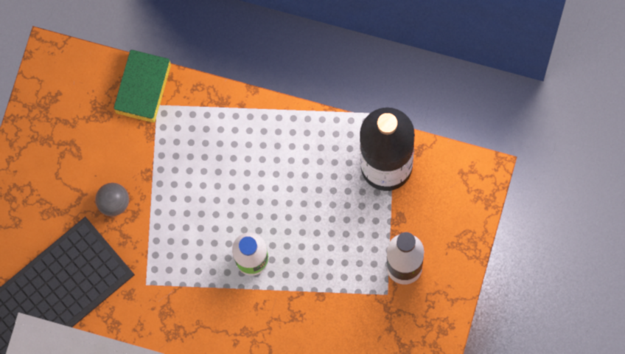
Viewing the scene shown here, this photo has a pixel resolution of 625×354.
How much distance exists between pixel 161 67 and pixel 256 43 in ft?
2.441

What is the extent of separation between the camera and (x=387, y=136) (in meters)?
3.670

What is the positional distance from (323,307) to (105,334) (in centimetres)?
36.5

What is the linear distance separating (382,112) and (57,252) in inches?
24.53

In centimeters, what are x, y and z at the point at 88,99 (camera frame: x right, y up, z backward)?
(-38.3, 13.3, -399.3)

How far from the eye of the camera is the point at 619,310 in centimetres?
455.9

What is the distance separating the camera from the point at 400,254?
3.734m

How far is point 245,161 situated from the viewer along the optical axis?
3.962 meters

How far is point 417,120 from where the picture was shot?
15.255 feet

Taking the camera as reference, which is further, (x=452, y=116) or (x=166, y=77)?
(x=452, y=116)

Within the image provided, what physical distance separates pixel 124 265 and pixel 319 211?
1.111ft

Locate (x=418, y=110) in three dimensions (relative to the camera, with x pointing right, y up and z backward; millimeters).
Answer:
(210, 131, -4654)

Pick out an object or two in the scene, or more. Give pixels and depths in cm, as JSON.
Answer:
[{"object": "sponge", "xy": [142, 85], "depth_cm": 396.1}]

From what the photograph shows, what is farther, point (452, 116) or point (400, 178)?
point (452, 116)

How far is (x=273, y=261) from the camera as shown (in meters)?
3.925

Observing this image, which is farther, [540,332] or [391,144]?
[540,332]

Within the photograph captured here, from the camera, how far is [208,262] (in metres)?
3.928

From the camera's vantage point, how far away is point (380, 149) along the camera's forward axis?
145.59 inches
